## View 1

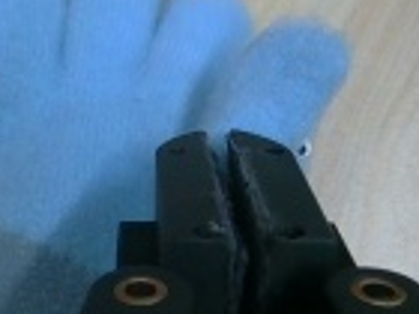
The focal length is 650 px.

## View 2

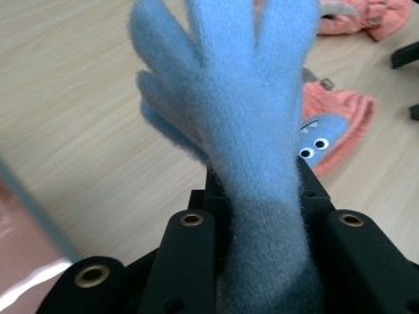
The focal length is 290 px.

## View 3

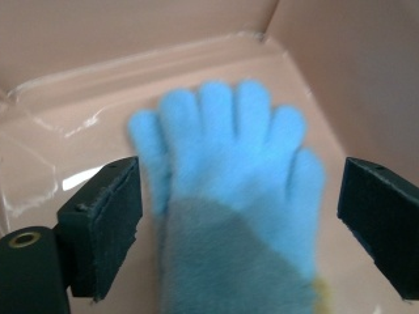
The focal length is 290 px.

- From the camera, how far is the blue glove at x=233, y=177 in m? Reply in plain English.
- About 0.128 metres.
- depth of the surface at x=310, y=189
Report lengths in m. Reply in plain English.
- It's 0.136 metres away.
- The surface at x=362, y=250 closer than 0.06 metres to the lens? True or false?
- false
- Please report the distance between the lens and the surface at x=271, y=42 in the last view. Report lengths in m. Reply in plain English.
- Roughly 0.181 metres.
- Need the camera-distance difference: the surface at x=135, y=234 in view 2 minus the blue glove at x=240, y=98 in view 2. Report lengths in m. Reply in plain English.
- Estimated 0.146 metres.
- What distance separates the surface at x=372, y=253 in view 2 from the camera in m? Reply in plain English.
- The camera is 0.058 metres from the surface at x=372, y=253 in view 2.
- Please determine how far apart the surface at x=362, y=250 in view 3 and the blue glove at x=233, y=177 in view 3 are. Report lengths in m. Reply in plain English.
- Straight line: 0.083 metres.
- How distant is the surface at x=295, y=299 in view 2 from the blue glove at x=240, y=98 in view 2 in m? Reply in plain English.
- I get 0.055 metres.
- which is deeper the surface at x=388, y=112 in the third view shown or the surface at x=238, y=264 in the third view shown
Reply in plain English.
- Farther: the surface at x=388, y=112 in the third view shown
